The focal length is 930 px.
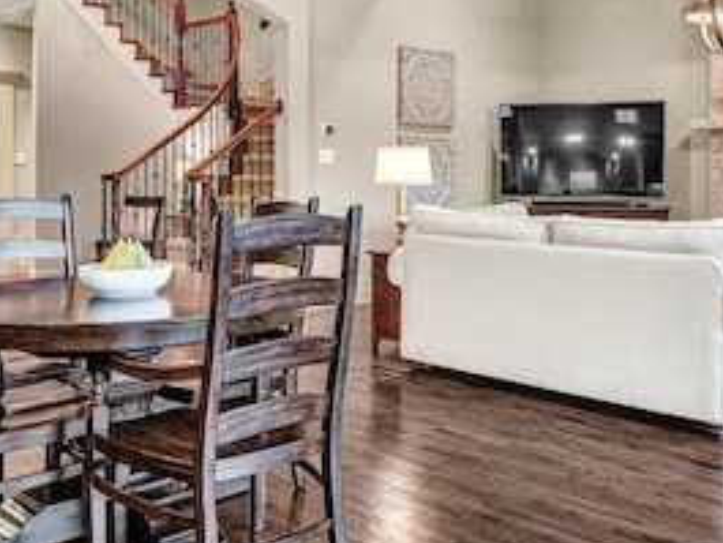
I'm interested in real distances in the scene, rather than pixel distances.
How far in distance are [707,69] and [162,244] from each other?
470cm

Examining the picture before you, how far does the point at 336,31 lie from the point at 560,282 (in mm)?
3638

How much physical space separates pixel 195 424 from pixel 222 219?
623mm

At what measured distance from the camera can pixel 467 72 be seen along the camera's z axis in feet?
27.0

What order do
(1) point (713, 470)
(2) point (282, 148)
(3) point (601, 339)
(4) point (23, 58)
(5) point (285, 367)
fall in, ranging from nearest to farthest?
(5) point (285, 367)
(1) point (713, 470)
(3) point (601, 339)
(2) point (282, 148)
(4) point (23, 58)

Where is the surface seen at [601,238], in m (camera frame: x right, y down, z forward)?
(1.07, -0.15, 4.07)

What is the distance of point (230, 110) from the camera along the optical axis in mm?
8056

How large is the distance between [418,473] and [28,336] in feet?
5.27

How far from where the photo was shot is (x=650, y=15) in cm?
794

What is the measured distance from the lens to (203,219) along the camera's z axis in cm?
778

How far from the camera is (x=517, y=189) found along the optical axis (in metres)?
8.42

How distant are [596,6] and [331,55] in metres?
2.88

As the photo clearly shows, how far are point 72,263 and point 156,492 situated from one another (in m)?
1.03

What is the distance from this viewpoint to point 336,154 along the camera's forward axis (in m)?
7.22

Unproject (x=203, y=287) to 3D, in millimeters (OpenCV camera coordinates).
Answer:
(-497, 44, 3051)

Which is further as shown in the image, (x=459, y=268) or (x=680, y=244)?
(x=459, y=268)

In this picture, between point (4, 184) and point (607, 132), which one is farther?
point (4, 184)

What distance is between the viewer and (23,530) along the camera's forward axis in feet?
9.14

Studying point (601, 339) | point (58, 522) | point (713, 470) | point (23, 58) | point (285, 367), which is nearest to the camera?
point (285, 367)

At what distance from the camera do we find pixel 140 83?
353 inches

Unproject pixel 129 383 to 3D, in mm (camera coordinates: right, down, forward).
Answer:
(-792, 376, 3372)

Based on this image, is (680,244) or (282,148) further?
(282,148)

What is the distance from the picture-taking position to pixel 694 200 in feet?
25.7
